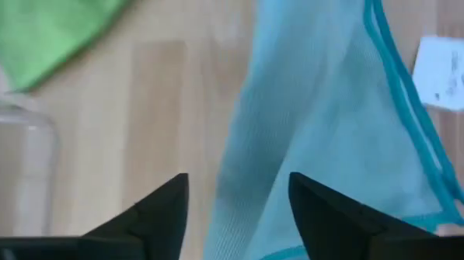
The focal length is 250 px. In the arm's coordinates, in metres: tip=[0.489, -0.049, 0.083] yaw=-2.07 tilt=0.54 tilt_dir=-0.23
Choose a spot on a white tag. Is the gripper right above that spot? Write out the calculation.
White tag: at (438, 69)
Going straight down, the gripper lands at: (248, 185)
Error right in the picture ≈ 0.135 m
Error up in the picture ≈ 0.079 m
Picture right, in the arm's axes = (cos(yaw), sin(yaw)) = (cos(-2.07), sin(-2.07)) = (-0.479, -0.878)
Picture up, in the arm's axes = (-sin(yaw), cos(yaw)) = (0.878, -0.479)
Move = error right × picture right + error up × picture up = 0.135 × (-0.479, -0.878) + 0.079 × (0.878, -0.479) = (0.005, -0.156) m
New position = tip + move = (0.489, -0.049) + (0.005, -0.156) = (0.494, -0.205) m
Length of the move = √(0.005² + (-0.156)²) = 0.156 m
Lined up (within 0.02 m)? 0.156 ≥ 0.02, so no
